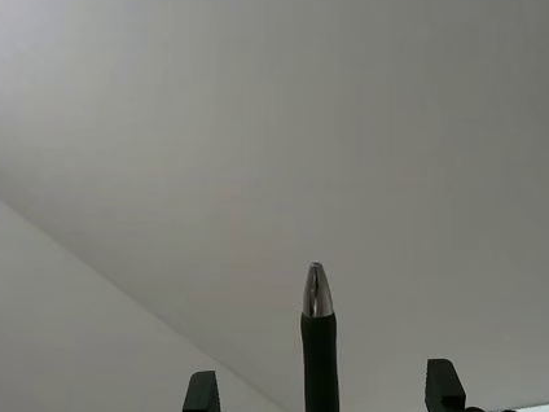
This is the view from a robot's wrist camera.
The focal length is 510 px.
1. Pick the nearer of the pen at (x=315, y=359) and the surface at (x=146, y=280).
the pen at (x=315, y=359)
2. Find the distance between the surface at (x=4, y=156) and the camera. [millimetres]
about 714 mm
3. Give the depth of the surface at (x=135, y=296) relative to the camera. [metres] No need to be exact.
about 0.84 m
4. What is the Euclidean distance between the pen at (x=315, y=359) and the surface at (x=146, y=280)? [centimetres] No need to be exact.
about 66 cm
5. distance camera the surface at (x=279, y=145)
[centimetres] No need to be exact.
about 43 cm
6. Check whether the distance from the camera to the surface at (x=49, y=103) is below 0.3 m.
no
